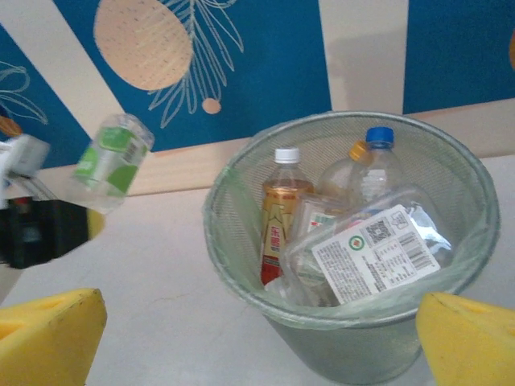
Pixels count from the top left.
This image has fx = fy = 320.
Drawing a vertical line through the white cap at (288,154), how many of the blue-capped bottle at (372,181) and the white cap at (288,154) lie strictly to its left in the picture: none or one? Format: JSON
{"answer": "none"}

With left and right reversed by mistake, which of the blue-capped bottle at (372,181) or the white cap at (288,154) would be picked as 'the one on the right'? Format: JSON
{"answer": "the white cap"}

